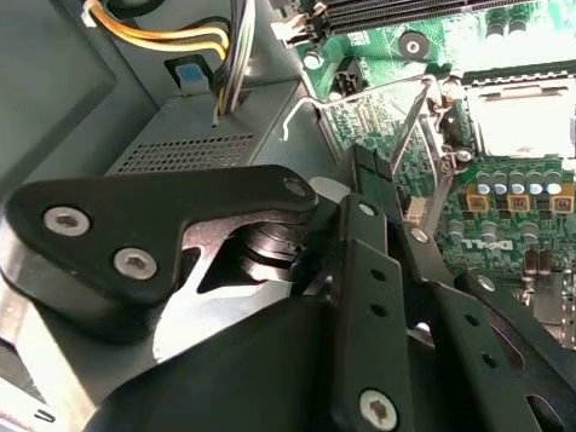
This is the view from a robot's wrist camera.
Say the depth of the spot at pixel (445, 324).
8.8 centimeters

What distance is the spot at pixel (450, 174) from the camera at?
21.8 centimeters

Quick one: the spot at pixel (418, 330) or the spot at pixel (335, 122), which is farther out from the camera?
the spot at pixel (335, 122)

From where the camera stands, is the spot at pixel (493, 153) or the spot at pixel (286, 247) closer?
the spot at pixel (286, 247)

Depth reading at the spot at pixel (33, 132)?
21.8 centimeters

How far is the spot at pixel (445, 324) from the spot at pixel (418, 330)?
1.2 centimeters

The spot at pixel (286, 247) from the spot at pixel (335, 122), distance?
12.4 centimeters

